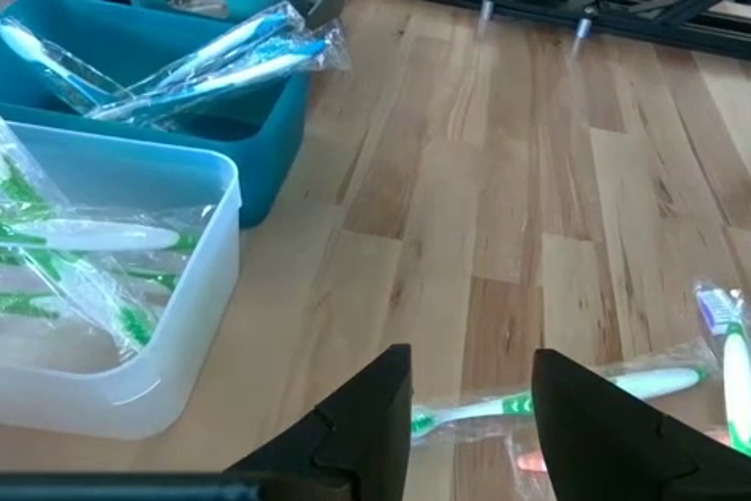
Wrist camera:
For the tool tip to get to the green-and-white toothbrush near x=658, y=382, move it 11 cm to the right, 8 cm down and 14 cm forward.
